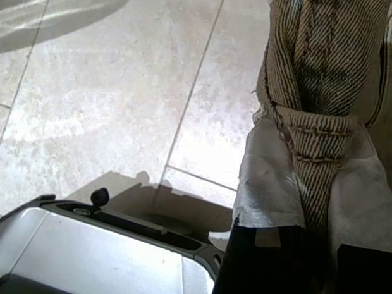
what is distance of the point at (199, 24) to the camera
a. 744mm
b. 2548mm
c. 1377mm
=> a
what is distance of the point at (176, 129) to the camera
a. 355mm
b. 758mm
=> b
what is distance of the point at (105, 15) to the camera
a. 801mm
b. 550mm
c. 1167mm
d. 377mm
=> a
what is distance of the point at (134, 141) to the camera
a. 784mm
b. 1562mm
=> a
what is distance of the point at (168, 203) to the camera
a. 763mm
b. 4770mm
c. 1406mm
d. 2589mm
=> a
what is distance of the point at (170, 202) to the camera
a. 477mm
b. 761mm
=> b
